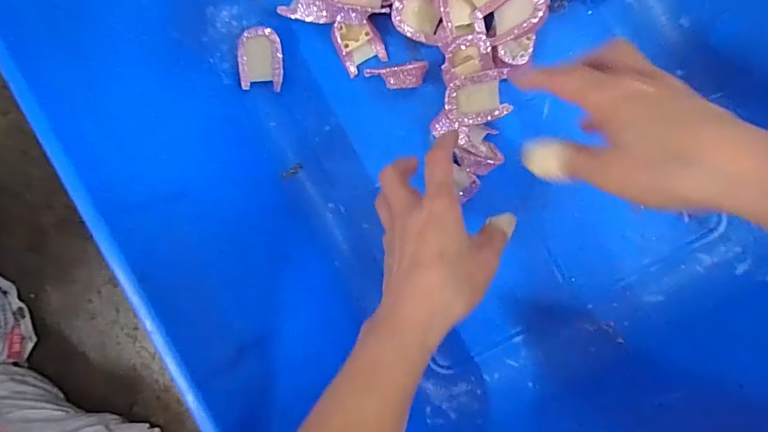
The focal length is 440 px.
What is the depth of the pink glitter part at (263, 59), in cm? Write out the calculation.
Opposite edges: (249, 27), (249, 89)
Actual size ≈ 5.7 cm
Apparent size = 89 - 27 = 62 px
Distance from the camera = focal length × actual size / apparent size = 440 × 5.7 / 62 = 40.5 cm
